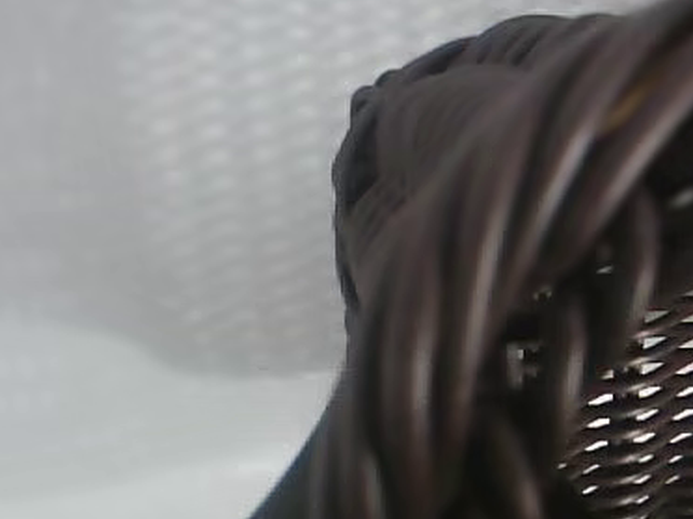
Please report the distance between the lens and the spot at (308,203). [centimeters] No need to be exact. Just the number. 25
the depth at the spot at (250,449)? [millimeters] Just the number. 268
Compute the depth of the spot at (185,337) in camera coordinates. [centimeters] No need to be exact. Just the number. 25
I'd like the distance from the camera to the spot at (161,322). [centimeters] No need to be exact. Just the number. 25
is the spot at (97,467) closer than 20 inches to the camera yep
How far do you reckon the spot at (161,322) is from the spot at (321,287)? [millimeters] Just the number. 42
